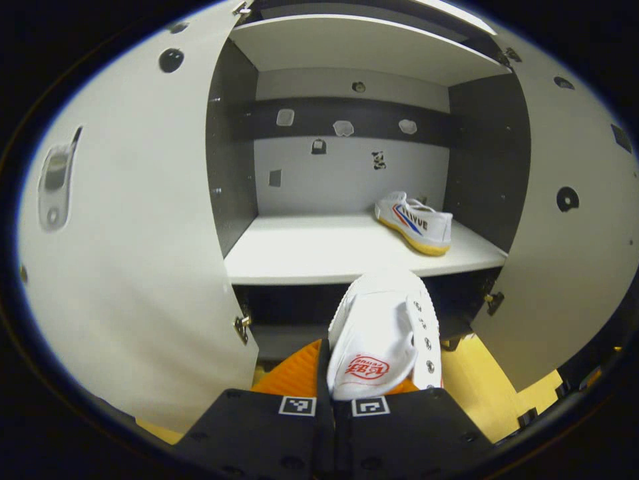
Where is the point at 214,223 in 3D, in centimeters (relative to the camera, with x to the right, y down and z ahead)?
(-12.8, -2.4, 23.7)

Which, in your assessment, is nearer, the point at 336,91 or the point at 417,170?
the point at 336,91

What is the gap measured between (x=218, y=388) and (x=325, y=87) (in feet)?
2.166

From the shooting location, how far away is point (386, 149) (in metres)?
0.445

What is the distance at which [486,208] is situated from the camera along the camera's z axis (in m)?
0.328

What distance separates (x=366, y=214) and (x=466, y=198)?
0.251 metres

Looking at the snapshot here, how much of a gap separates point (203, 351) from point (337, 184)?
18.01 inches

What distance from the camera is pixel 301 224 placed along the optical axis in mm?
447

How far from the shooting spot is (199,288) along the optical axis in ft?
0.643

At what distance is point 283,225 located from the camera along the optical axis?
1.453 feet

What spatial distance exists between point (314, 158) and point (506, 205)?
0.424m

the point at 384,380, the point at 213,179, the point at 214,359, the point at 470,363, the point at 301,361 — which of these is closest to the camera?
the point at 384,380

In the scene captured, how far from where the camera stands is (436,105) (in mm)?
374

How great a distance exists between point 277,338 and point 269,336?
0.060ft

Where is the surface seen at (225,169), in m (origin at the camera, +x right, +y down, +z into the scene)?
(-0.145, -0.123, 0.289)

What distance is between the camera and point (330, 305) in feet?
1.474

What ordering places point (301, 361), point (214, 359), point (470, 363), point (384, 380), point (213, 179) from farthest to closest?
point (470, 363) > point (213, 179) > point (214, 359) > point (301, 361) > point (384, 380)

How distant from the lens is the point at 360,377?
0.285 feet

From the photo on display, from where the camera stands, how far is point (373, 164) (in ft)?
1.518

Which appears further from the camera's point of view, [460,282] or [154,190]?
[460,282]

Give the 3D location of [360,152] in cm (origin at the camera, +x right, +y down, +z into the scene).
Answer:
(9.3, -23.3, 45.2)

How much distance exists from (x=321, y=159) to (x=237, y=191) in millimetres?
220

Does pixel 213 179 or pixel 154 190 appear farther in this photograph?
pixel 213 179
